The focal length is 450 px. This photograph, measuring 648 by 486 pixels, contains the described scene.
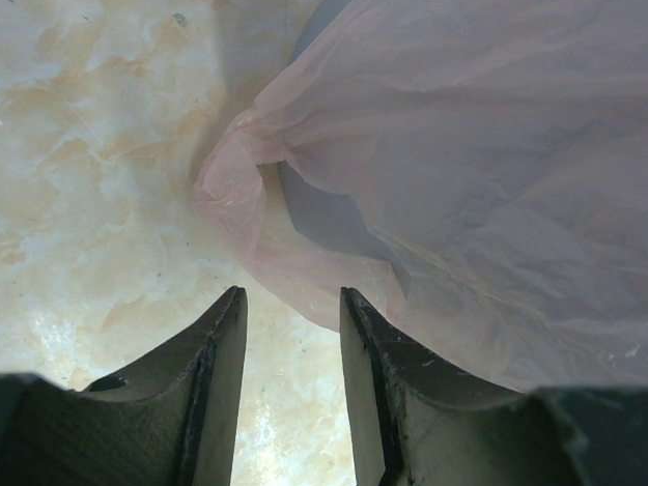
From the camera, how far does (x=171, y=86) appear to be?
181 millimetres

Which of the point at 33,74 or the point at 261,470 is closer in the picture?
the point at 33,74

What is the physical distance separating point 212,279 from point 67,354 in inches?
2.69

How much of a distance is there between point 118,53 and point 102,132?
0.031 metres

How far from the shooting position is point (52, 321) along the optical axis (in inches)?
6.70

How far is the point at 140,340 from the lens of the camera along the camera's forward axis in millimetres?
194

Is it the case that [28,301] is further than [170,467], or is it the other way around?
[28,301]

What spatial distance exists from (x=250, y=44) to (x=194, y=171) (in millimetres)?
63

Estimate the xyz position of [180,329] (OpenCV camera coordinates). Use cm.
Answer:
(-6.7, 4.0, 20.5)

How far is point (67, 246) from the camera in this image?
169 mm

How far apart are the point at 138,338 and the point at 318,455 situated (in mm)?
146

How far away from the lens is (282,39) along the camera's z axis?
20.8 centimetres

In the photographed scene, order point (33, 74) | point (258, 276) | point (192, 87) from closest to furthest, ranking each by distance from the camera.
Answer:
1. point (33, 74)
2. point (192, 87)
3. point (258, 276)

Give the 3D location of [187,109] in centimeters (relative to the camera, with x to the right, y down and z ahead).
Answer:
(-5.9, -5.7, 18.7)

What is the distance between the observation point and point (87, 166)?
0.168m

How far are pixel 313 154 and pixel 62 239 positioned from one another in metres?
0.105

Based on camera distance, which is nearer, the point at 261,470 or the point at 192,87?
the point at 192,87

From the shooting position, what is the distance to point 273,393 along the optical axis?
0.245 metres

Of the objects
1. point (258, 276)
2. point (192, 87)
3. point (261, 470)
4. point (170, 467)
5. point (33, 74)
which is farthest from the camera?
point (261, 470)

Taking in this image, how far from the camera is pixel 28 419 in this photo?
0.104 ft

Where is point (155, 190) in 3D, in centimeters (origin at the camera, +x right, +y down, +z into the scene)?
(-7.2, -2.2, 18.5)

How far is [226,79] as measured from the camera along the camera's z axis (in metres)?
0.195

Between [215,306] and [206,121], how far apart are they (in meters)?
0.101
